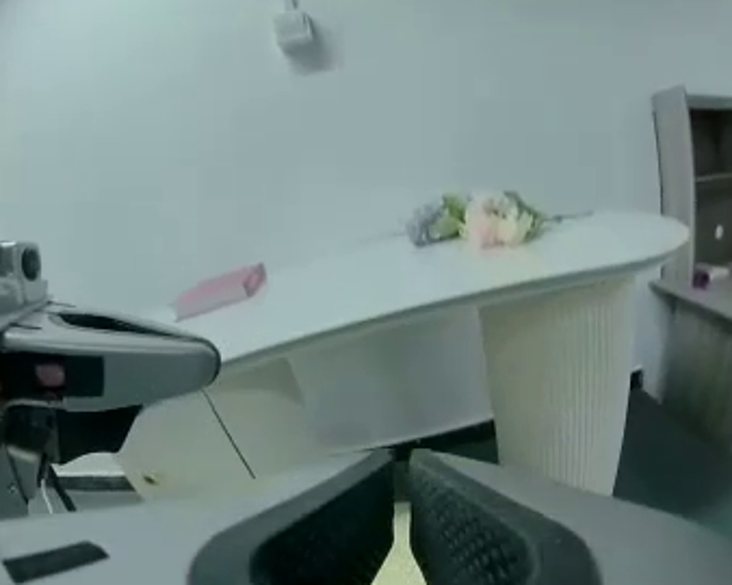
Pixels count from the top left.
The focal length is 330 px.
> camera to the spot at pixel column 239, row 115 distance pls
74.0 cm.
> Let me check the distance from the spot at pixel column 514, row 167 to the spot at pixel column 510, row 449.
66.6 cm.
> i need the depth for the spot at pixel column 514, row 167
75.3 cm.
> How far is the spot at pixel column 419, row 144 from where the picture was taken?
74.9 cm.
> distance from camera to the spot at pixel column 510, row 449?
55.3 cm.
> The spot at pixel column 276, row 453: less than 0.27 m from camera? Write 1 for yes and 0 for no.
0
